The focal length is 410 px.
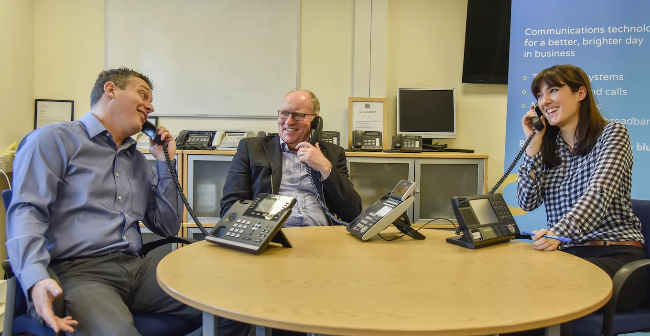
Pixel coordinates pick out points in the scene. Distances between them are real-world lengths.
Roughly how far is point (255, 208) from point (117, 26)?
116 inches

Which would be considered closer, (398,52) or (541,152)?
(541,152)

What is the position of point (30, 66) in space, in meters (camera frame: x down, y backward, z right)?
(-0.84, -3.40, -2.43)

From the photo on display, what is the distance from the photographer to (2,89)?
9.70ft

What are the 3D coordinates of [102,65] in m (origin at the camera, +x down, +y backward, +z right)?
(-0.89, -3.54, -1.92)

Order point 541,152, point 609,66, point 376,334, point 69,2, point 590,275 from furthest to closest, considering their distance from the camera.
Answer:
1. point 69,2
2. point 609,66
3. point 541,152
4. point 590,275
5. point 376,334

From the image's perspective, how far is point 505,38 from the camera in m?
3.57

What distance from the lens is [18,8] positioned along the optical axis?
3.18m

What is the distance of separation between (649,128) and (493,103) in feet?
4.06

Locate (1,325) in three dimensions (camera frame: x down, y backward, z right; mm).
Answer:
(880, -2301, -1807)

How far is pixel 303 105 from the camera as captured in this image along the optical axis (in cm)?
214

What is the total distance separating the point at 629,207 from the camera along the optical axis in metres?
1.69

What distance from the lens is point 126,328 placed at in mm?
1154

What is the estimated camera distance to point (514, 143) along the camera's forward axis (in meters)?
2.93

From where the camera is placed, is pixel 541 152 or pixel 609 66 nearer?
pixel 541 152

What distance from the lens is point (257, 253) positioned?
1.27 m

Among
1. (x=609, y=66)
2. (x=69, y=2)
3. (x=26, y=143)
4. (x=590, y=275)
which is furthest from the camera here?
(x=69, y=2)

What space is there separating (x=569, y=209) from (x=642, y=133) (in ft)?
4.69

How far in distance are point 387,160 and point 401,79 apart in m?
0.93

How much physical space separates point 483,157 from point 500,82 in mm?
900

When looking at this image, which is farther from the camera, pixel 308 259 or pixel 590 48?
pixel 590 48

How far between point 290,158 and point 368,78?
5.59 ft

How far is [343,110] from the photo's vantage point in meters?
3.70
